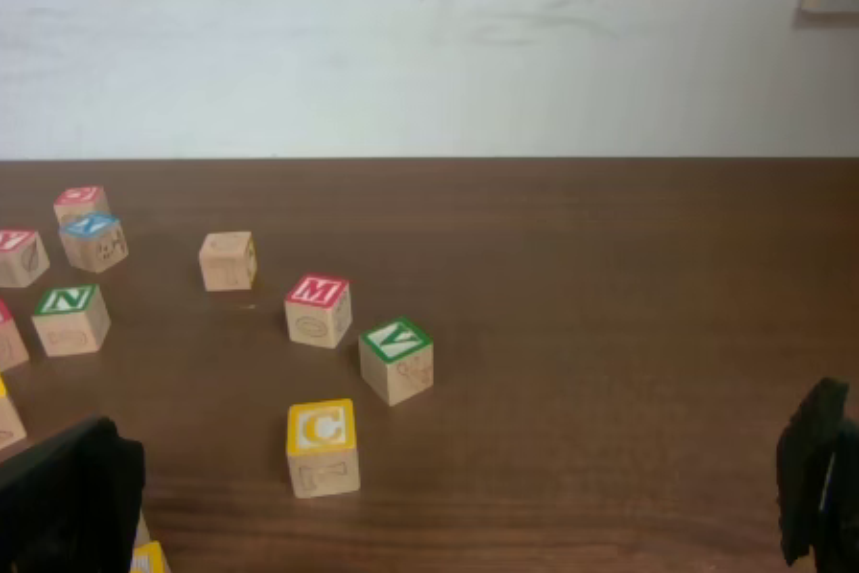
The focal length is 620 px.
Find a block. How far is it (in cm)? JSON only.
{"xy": [325, 470], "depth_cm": 28.1}
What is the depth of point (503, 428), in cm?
32.1
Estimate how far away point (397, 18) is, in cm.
56.1
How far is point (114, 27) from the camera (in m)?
0.567
